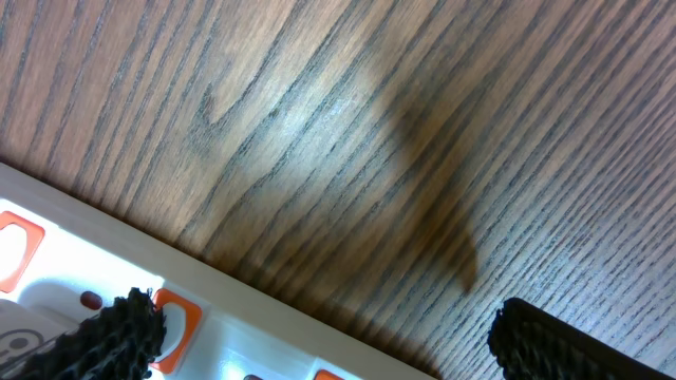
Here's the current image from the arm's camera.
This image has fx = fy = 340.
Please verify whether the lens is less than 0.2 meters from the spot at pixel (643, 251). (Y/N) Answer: Y
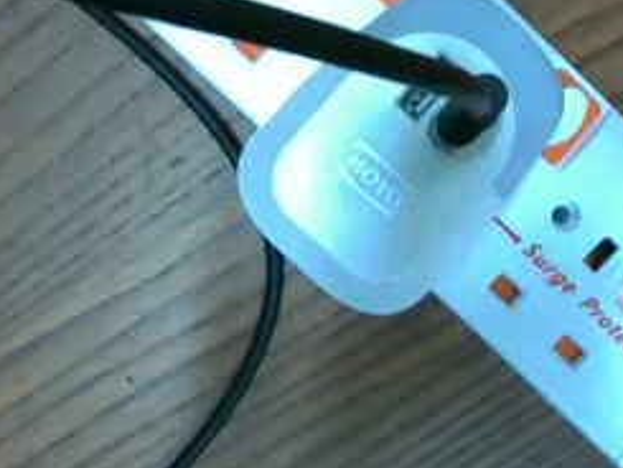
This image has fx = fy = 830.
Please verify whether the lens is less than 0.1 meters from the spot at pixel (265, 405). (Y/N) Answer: N
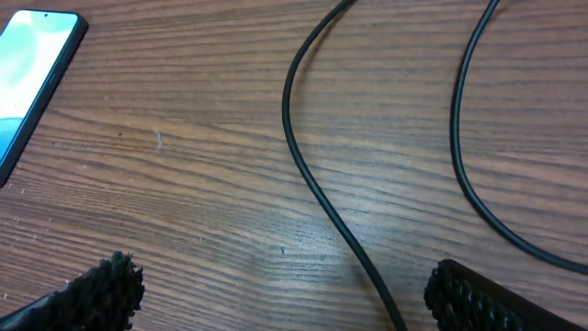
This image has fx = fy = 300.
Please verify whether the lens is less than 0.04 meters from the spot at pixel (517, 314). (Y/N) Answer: N
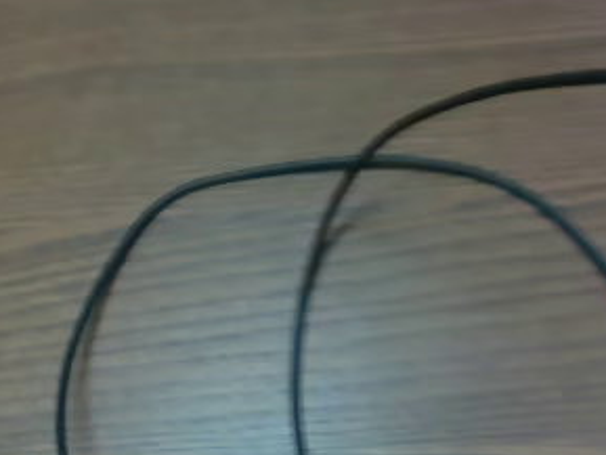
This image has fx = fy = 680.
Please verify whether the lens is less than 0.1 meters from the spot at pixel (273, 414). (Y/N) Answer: N
